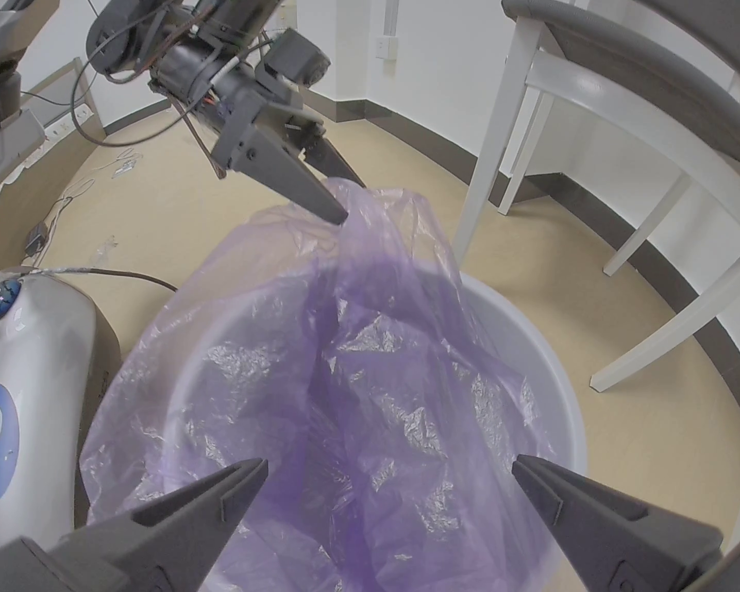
The point at [510, 355] — depth?
A. 16.3 cm B. 9.7 cm
A
Which of these is closer to the viewer: the point at [571, 258] or the point at [141, 300]?
A. the point at [141, 300] B. the point at [571, 258]
A
What's the range from the camera to the point at [594, 358]?
A. 8.5 cm B. 18.3 cm C. 85.6 cm D. 39.6 cm
D
Looking at this photo, what's the depth of the point at [185, 264]?
A. 108.1 cm B. 52.8 cm
B
nearer the camera? the point at [337, 88] or the point at [545, 242]
A. the point at [337, 88] B. the point at [545, 242]
B
In three-dimensional space, how far apart are the point at [185, 264] and the point at [594, 358]?
A. 86.6 cm B. 250.5 cm C. 147.3 cm
A
I'm wondering how far the point at [510, 355] is from the point at [571, 258].
A. 92.1 cm B. 60.4 cm C. 25.9 cm D. 39.6 cm
B
